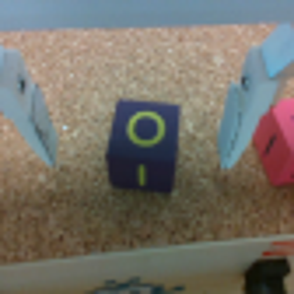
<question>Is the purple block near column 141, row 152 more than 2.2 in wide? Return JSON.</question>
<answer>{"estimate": false}</answer>
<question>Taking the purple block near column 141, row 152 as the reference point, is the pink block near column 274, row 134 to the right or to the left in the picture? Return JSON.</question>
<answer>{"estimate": "right"}</answer>
